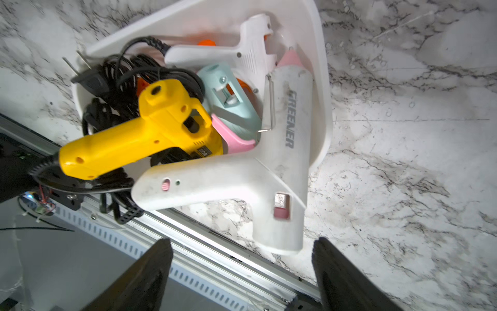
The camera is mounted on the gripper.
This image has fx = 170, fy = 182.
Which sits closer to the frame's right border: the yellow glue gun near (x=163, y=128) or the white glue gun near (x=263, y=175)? the white glue gun
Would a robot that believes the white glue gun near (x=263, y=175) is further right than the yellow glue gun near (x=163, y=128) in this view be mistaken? no
